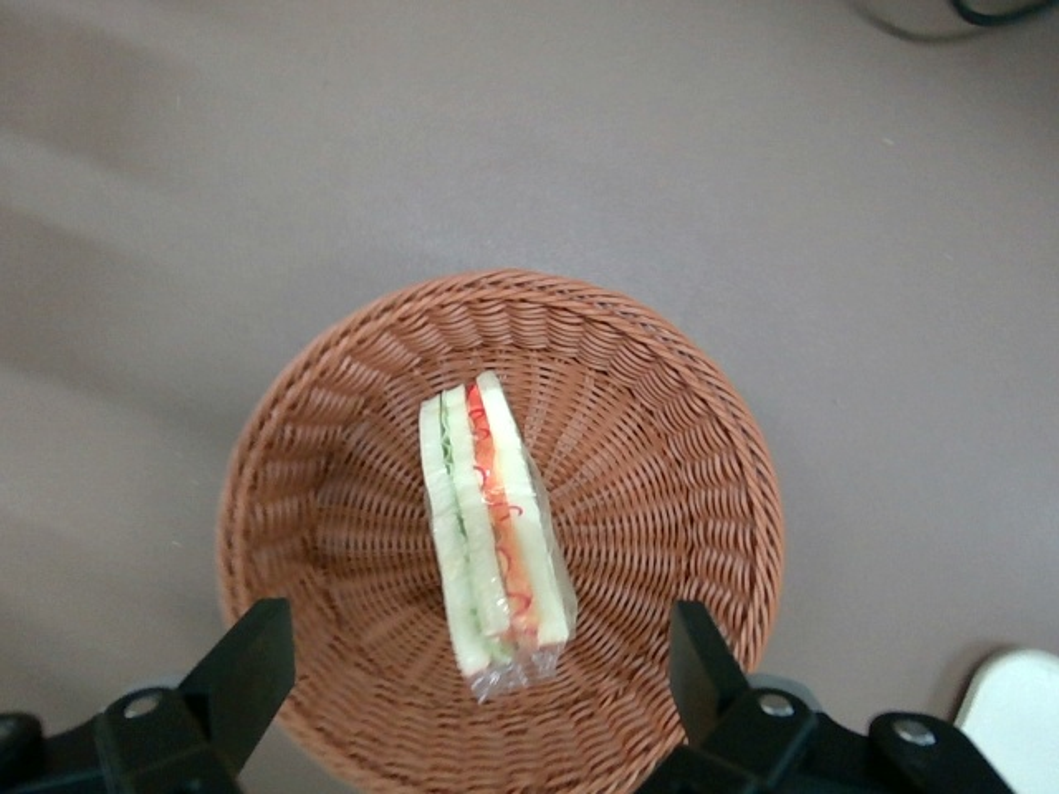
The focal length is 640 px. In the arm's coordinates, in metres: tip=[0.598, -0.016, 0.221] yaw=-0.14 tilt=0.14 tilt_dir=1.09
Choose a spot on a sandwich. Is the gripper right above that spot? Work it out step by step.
Sandwich: pixel (492, 526)
Going straight down, the gripper lands at: (492, 514)
Gap right in the picture ~ 0.000 m
Gap up in the picture ~ -0.005 m
Picture right, in the arm's axes = (cos(yaw), sin(yaw)) = (cos(-0.14), sin(-0.14)) = (0.990, -0.140)
Picture up, in the arm's axes = (-sin(yaw), cos(yaw)) = (0.140, 0.990)
Move = gap right * picture right + gap up * picture up = 0.000 * (0.990, -0.140) + (-0.005) * (0.140, 0.990) = (-0.001, -0.005) m
New position = tip + move = (0.598, -0.016) + (-0.001, -0.005) = (0.597, -0.021) m
Distance to move = sqrt((-0.001)**2 + (-0.005)**2) = 0.005 m
Lined up (within 0.02 m)? 0.005 < 0.02, so yes
